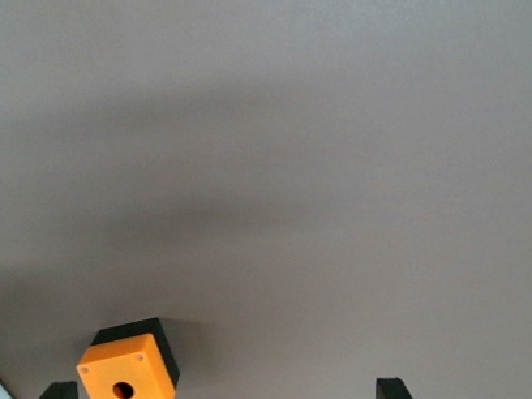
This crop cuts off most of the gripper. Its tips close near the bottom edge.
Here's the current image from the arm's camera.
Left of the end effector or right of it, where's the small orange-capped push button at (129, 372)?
My answer: left.
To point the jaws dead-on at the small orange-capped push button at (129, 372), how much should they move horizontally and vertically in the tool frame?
It's 11.3 cm to the left and 13.9 cm down.
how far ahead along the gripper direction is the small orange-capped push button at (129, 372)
Looks like 30.9 cm.
